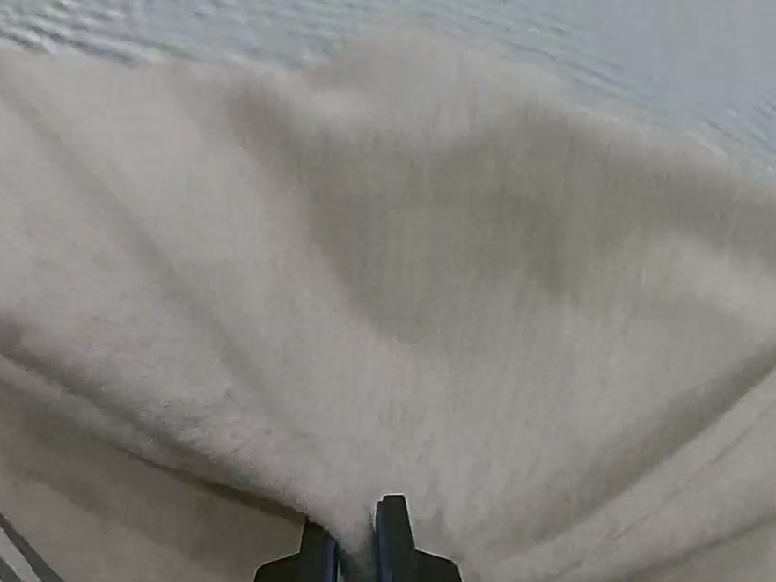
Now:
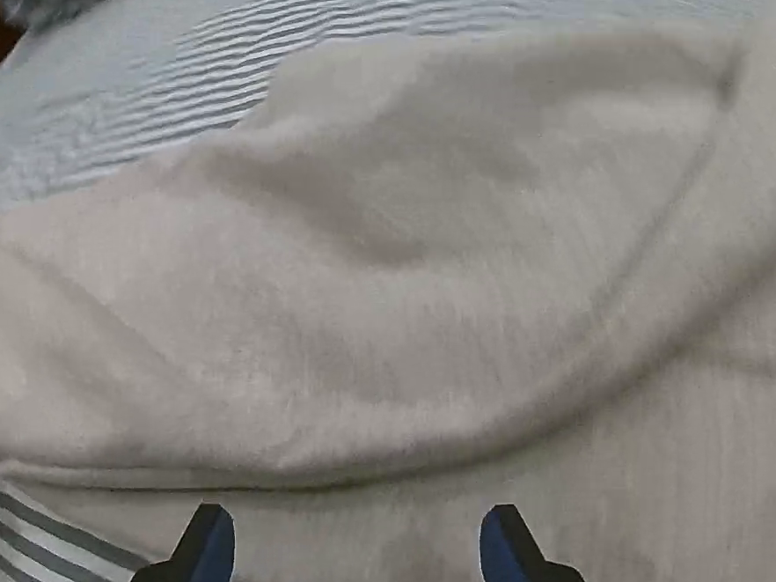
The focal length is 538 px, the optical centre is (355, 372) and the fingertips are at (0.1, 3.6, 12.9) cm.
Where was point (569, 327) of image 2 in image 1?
[542, 503]
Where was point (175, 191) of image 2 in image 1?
[191, 110]
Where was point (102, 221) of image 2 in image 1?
[110, 105]
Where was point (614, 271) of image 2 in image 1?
[620, 457]
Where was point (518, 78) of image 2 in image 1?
[612, 172]
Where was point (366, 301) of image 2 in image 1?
[333, 358]
